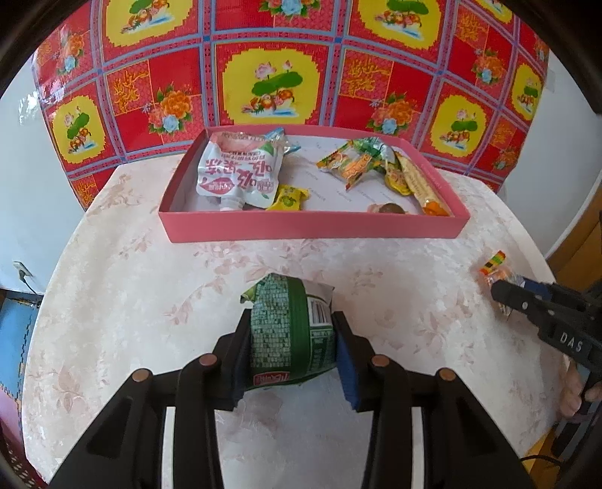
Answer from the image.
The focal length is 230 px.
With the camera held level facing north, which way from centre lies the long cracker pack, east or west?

east

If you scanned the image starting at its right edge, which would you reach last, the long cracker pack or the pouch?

the pouch

